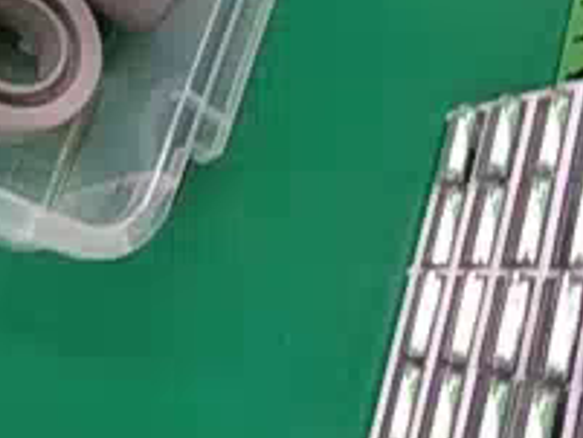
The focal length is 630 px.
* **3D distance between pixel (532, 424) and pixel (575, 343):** 64 millimetres
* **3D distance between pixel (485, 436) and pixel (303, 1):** 372 millimetres
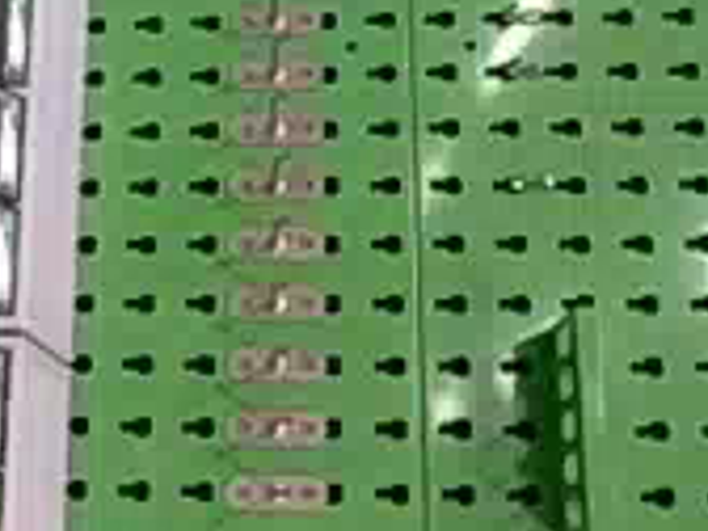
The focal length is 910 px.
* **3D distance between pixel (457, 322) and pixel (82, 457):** 316 millimetres
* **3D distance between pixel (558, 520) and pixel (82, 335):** 393 millimetres
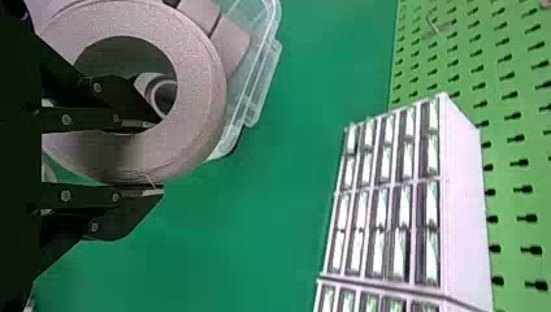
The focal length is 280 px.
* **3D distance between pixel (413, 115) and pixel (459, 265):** 261 millimetres
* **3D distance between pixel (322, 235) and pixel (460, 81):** 482 millimetres
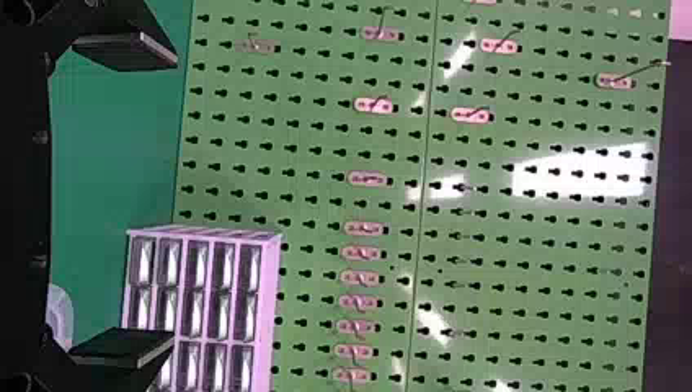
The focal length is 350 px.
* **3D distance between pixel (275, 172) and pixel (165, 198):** 212 millimetres
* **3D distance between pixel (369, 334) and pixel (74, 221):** 539 millimetres
